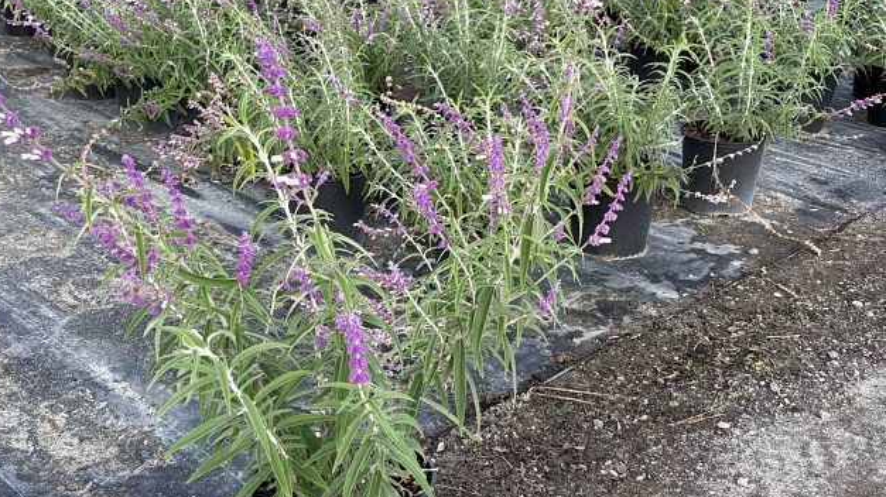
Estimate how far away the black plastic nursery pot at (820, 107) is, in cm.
545.5
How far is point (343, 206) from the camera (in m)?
3.947
